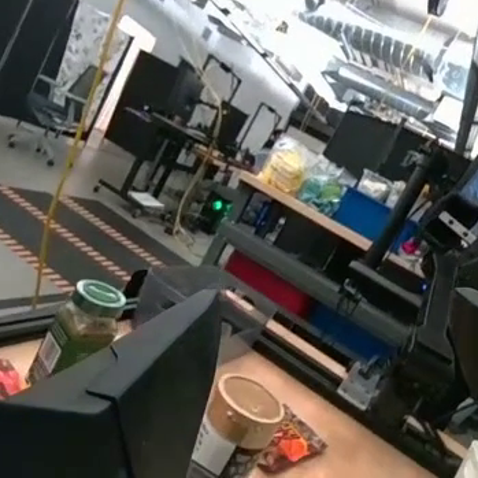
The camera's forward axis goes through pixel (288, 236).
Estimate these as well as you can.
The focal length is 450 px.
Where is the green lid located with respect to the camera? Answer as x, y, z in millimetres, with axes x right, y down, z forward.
(-163, 53, 379)
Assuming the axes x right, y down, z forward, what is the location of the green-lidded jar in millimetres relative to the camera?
(-174, 82, 374)
